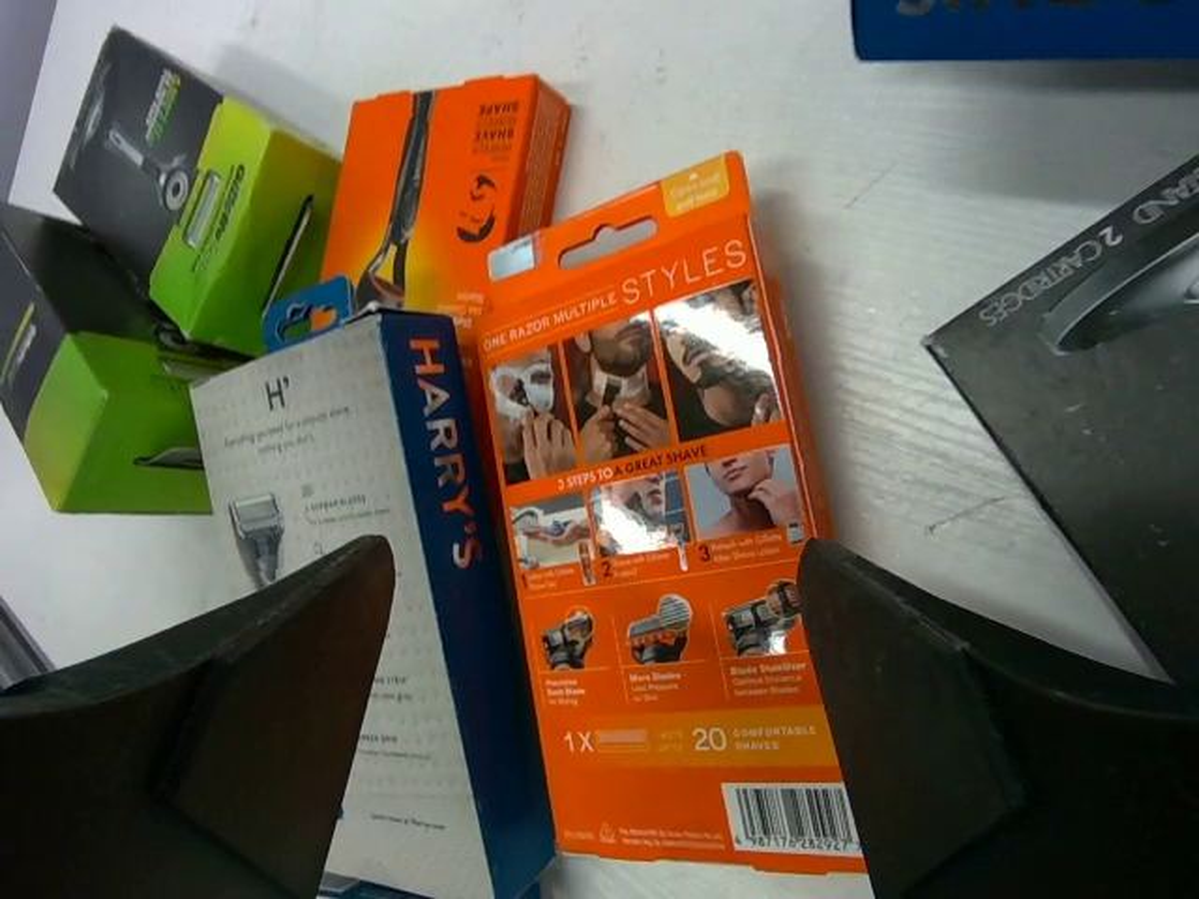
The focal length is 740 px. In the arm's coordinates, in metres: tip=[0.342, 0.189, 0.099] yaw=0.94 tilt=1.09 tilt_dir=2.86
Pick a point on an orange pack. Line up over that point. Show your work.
Orange pack: pixel (656, 459)
Going straight down, the gripper lands at: (710, 538)
Error right in the image: about -0.015 m
Error up in the image: about 0.022 m
Image right, in the arm's axes = (cos(yaw), sin(yaw)) = (cos(0.94), sin(0.94)) = (0.590, 0.808)
Image up, in the arm's axes = (-sin(yaw), cos(yaw)) = (-0.808, 0.590)
Move = error right * image right + error up * image up = -0.015 * (0.590, 0.808) + 0.022 * (-0.808, 0.590) = (-0.027, 0.001) m
Goal = tip + move = (0.342, 0.189) + (-0.027, 0.001) = (0.315, 0.190) m
Distance to move = sqrt((-0.027)^2 + 0.001^2) = 0.027 m
Lined up to begin with (within 0.02 m)? 0.027 >= 0.02, so no
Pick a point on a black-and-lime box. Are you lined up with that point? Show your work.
Black-and-lime box: pixel (210, 201)
Going straight down, the gripper lands at: (710, 538)
Error right in the image: about -0.222 m
Error up in the image: about 0.145 m
Image right, in the arm's axes = (cos(yaw), sin(yaw)) = (cos(0.94), sin(0.94)) = (0.590, 0.808)
Image up, in the arm's axes = (-sin(yaw), cos(yaw)) = (-0.808, 0.590)
Move = error right * image right + error up * image up = -0.222 * (0.590, 0.808) + 0.145 * (-0.808, 0.590) = (-0.248, -0.094) m
Goal = tip + move = (0.342, 0.189) + (-0.248, -0.094) = (0.094, 0.095) m
Distance to move = sqrt((-0.248)^2 + (-0.094)^2) = 0.265 m
Lined up (within 0.02 m)? 0.265 >= 0.02, so no
